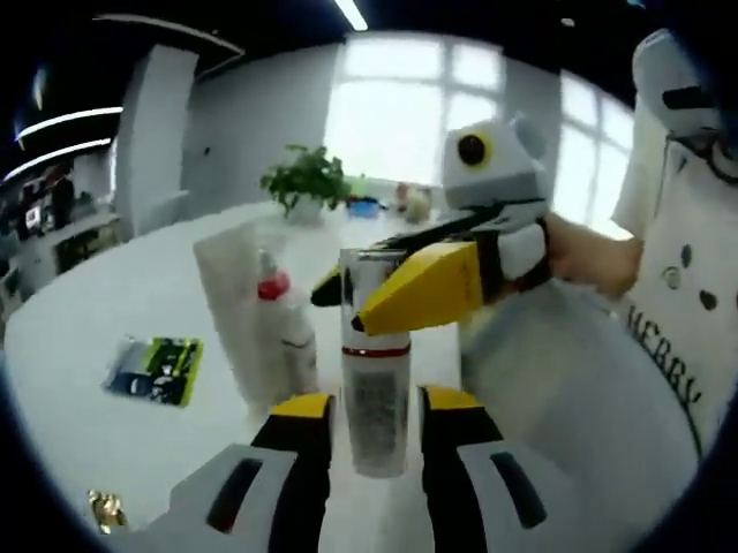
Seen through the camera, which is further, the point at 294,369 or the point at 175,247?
the point at 175,247

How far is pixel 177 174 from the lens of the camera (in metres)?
1.985

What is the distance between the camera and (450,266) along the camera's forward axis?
0.082 meters

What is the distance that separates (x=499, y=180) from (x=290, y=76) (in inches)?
118.95

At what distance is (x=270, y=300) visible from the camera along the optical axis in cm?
20.0

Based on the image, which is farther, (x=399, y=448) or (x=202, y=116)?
(x=202, y=116)

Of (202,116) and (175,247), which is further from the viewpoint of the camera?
(202,116)

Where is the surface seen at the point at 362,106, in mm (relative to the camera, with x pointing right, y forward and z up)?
(-118, 2025, 1689)

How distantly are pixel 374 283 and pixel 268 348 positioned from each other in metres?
0.157

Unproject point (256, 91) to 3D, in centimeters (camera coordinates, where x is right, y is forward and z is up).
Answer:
(-140.6, 205.0, 219.8)

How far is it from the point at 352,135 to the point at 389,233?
1743mm

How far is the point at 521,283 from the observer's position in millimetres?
158

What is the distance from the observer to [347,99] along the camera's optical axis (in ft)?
6.603

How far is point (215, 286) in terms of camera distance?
5.34 inches

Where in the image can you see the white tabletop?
(104, 334)

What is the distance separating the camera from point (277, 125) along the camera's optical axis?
219.9 cm

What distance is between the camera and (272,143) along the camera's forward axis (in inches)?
90.04

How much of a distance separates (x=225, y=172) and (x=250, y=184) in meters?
0.470
